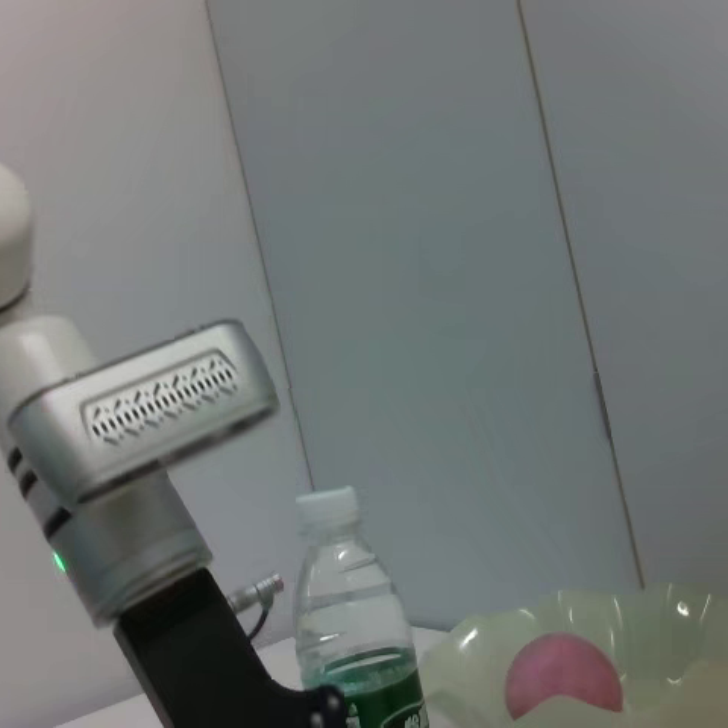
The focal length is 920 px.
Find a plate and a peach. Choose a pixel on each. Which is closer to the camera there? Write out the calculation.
Plate: at (672, 636), depth ≈ 61.1 cm
Peach: at (564, 677), depth ≈ 52.5 cm
Depths: 52.5 < 61.1
Answer: peach
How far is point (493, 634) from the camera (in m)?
0.620
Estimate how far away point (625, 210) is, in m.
0.621
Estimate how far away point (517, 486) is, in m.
0.743
